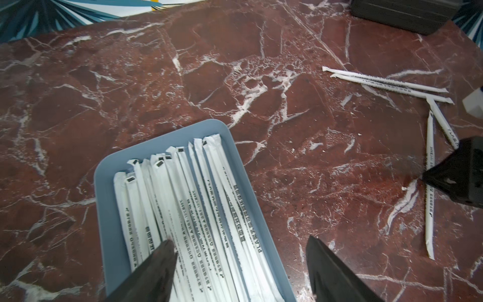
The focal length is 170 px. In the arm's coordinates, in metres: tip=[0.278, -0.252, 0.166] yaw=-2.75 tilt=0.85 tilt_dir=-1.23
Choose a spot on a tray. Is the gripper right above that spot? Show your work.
Tray: pixel (113, 164)
Spot straight below the gripper: (234, 232)
Offset right in the picture ≈ -0.170 m
Offset up in the picture ≈ 0.082 m
Picture right, in the arm's axes = (cos(yaw), sin(yaw)) = (cos(-2.75), sin(-2.75)) = (-0.924, -0.382)
Picture up, in the arm's axes = (-sin(yaw), cos(yaw)) = (0.382, -0.924)
Move = offset right × picture right + offset up × picture up = -0.170 × (-0.924, -0.382) + 0.082 × (0.382, -0.924) = (0.188, -0.011) m
New position = tip + move = (0.278, -0.252) + (0.188, -0.011) = (0.466, -0.263) m
Length of the move = √(0.188² + (-0.011)²) = 0.188 m
Lined up (within 0.02 m)? 0.188 ≥ 0.02, so no
